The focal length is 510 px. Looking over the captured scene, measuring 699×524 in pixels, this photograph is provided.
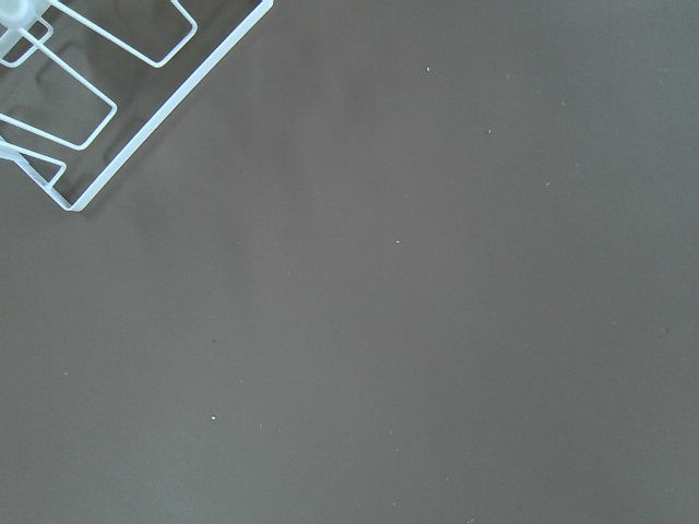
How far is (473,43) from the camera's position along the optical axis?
38.5 centimetres

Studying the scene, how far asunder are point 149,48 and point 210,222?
5.62 inches

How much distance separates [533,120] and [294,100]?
0.601 ft

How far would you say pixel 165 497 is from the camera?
0.411m

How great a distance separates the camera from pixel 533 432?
39.6 cm

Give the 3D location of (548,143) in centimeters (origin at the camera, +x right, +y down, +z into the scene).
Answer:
(15.1, -9.2, 38.6)

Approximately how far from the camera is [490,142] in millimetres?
388

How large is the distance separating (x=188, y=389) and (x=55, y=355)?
11.2 cm

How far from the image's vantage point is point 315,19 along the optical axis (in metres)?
0.389

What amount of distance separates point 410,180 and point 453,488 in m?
0.244

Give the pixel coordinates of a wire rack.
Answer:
(108, 86)

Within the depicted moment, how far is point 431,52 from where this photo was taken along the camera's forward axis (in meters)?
0.387

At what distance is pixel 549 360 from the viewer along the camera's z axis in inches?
15.48

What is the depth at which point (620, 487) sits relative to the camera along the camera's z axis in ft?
1.296

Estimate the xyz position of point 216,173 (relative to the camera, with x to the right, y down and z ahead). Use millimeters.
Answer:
(-104, -72, 398)
